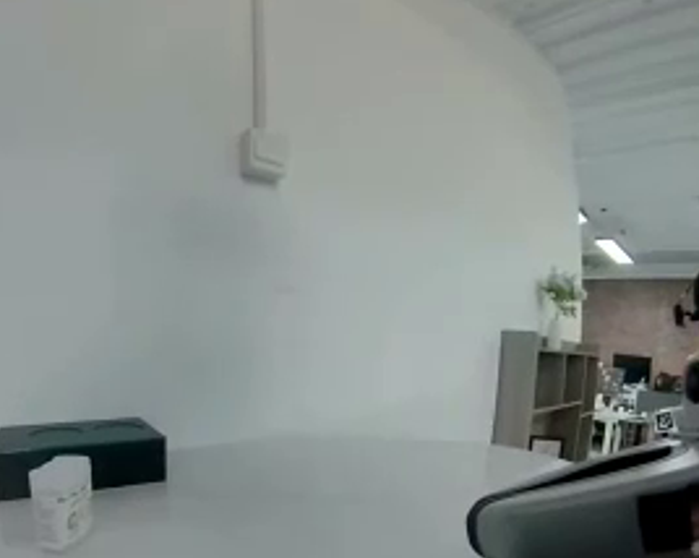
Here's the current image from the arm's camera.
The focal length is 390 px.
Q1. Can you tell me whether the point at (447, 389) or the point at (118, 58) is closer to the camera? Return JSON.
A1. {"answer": "point at (118, 58)"}

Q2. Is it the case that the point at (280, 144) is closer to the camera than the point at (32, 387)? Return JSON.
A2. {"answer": false}

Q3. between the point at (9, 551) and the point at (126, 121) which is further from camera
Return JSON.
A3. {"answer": "point at (126, 121)"}

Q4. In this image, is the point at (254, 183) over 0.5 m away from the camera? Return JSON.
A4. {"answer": true}

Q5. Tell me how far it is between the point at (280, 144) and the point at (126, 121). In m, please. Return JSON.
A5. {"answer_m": 0.296}

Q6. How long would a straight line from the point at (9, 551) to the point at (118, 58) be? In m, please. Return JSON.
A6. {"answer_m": 0.802}

